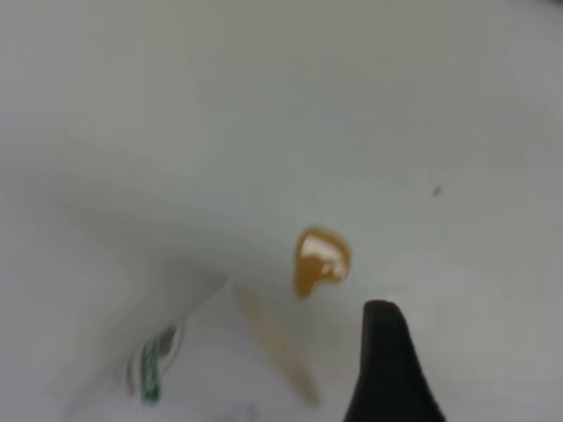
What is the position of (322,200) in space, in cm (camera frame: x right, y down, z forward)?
(2.4, -1.1, 36.6)

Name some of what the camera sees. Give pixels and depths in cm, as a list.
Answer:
- stain [321, 259]: 36.2 cm
- cup [162, 370]: 34.8 cm

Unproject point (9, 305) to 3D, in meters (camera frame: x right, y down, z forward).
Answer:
(-0.178, 0.056, 0.348)

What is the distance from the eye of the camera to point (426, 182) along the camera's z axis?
1.220 feet

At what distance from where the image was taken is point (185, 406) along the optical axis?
348 millimetres

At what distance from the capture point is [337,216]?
0.365m

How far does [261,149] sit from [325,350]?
141 millimetres

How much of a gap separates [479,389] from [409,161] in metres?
0.159

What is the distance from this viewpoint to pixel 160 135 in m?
0.363

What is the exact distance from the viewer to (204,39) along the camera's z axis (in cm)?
37.1

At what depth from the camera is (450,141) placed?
0.376 metres

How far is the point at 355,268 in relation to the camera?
0.364 metres

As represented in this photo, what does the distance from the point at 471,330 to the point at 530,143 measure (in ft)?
0.445

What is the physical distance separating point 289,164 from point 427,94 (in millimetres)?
109

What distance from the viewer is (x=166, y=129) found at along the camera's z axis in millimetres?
363
